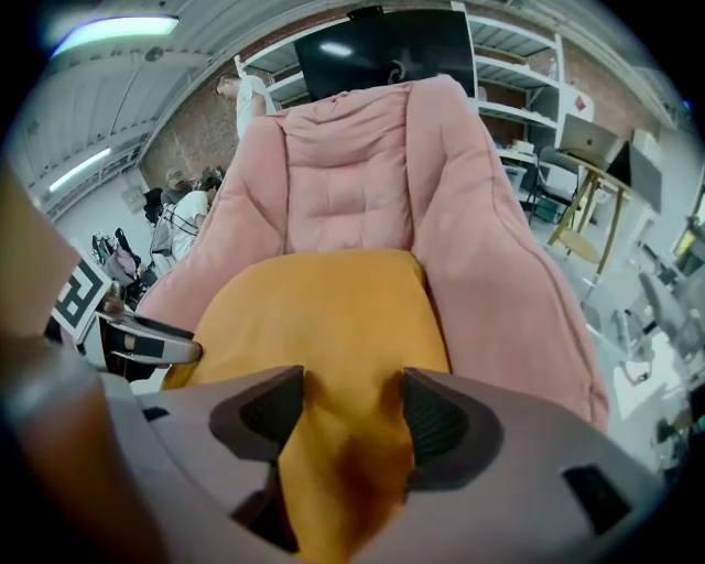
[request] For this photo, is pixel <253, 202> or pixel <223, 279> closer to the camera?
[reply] pixel <223, 279>
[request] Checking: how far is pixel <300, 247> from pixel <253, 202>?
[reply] 178 mm
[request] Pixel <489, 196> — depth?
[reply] 161 mm
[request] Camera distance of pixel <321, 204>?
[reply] 420 mm
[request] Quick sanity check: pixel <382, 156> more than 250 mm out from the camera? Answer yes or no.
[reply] yes
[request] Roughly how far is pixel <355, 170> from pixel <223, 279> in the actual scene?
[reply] 408 mm
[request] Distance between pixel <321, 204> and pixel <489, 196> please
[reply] 379 mm
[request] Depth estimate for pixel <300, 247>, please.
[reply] 436 mm
